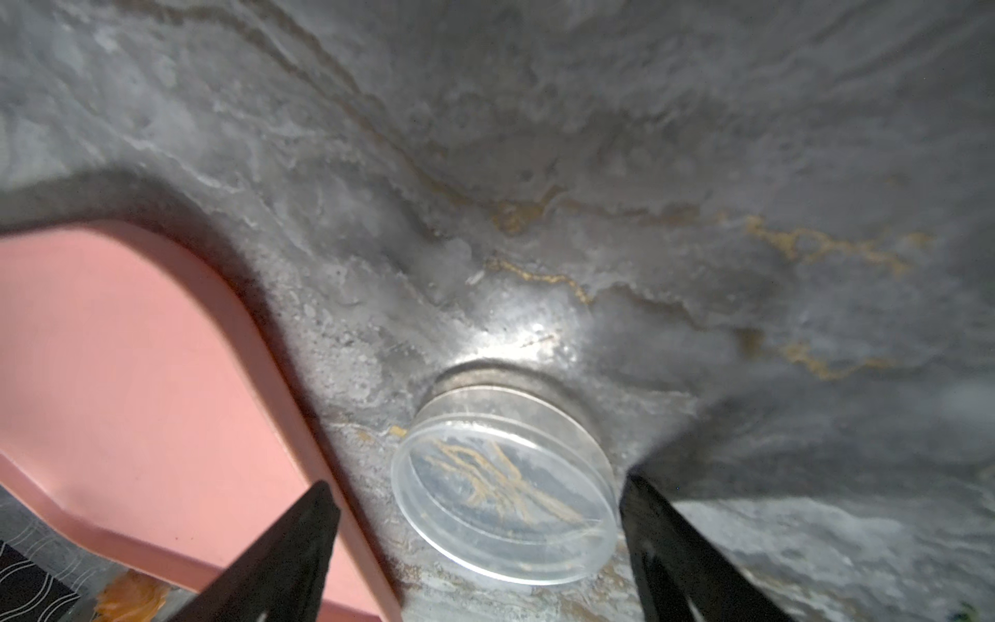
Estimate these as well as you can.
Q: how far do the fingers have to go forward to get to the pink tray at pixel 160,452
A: Approx. 5.3 cm.
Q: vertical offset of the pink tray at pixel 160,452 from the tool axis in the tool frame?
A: 4.3 cm down.
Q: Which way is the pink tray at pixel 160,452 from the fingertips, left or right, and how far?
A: 15.1 cm to the left.
